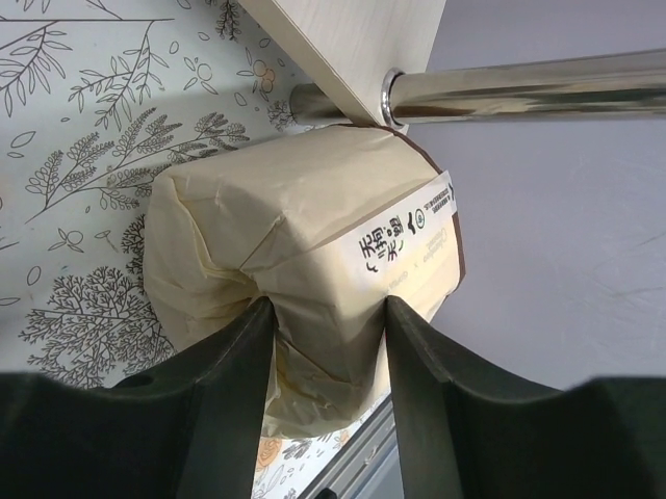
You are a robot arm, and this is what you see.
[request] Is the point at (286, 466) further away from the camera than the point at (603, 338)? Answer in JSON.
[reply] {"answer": false}
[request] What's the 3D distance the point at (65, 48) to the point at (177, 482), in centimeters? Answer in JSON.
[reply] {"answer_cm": 16.0}
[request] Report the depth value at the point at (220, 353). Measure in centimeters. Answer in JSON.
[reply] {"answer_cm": 9.1}
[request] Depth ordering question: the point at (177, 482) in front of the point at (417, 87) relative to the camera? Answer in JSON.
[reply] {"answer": true}
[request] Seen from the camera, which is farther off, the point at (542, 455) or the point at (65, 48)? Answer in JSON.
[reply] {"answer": "point at (65, 48)"}
